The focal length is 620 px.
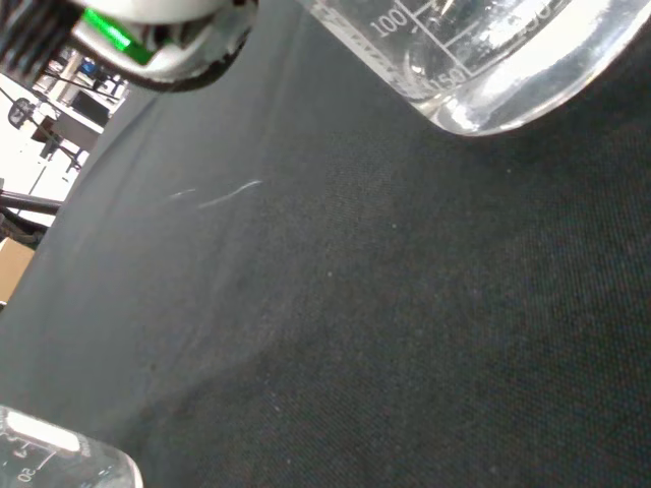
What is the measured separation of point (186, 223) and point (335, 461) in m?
0.191

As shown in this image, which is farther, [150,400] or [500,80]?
[150,400]

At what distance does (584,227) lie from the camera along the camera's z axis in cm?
11.1

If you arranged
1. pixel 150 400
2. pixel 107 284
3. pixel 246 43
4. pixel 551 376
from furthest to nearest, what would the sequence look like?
pixel 246 43 → pixel 107 284 → pixel 150 400 → pixel 551 376

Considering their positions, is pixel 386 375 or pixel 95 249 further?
pixel 95 249

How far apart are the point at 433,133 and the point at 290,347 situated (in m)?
0.069

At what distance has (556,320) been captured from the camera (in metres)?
0.105

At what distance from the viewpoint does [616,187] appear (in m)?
0.111

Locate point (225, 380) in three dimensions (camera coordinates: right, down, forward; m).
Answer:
(-0.030, 0.040, 0.184)

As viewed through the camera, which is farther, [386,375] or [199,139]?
[199,139]

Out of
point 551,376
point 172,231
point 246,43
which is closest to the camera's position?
point 551,376

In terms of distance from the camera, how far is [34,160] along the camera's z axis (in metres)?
3.559

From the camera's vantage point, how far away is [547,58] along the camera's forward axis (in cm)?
12.7

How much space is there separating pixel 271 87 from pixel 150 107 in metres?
0.308

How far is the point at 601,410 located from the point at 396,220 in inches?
3.07

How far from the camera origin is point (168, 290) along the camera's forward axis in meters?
0.268

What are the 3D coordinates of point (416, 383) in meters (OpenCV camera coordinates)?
(0.017, 0.027, 0.122)

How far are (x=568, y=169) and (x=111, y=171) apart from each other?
0.501 m

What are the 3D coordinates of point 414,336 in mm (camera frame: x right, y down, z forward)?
(18, 19, 130)

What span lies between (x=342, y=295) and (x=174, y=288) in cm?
12.4

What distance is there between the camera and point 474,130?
0.143 meters

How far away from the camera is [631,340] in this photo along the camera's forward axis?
0.093 m

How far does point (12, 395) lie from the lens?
392mm
